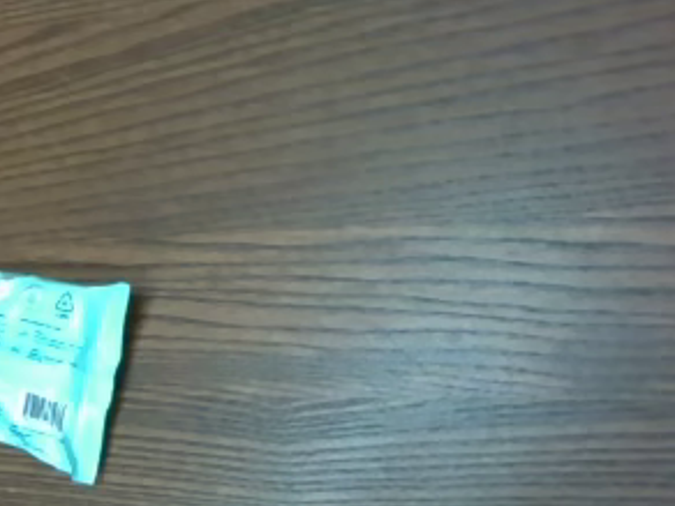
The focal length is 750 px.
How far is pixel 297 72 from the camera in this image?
0.351m

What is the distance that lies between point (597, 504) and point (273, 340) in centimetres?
13.7

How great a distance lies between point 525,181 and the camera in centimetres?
32.2

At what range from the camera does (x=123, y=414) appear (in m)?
0.321

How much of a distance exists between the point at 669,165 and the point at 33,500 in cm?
30.0

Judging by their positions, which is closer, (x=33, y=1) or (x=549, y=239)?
(x=549, y=239)

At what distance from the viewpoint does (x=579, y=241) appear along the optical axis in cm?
31.3

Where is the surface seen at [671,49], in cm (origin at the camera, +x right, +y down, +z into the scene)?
(13.0, -8.0, 32.8)

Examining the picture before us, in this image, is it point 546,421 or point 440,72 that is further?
point 440,72

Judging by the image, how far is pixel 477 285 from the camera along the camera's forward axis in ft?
1.030

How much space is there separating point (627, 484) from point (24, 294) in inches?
9.97

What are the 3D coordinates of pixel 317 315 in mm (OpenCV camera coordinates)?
(-9, 27, 320)

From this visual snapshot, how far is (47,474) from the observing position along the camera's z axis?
31.9 centimetres

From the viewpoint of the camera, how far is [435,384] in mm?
306

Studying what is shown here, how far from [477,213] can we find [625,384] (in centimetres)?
8.6

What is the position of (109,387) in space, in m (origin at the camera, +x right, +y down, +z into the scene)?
(-0.098, 0.058, 0.312)

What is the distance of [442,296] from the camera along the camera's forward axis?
315 mm

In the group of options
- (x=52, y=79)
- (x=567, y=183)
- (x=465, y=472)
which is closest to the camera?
(x=465, y=472)

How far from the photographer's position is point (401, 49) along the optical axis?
1.136 ft

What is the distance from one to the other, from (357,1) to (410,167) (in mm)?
86

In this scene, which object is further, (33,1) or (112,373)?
(33,1)

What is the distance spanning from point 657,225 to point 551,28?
94 mm

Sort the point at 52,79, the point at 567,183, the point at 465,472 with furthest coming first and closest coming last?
1. the point at 52,79
2. the point at 567,183
3. the point at 465,472
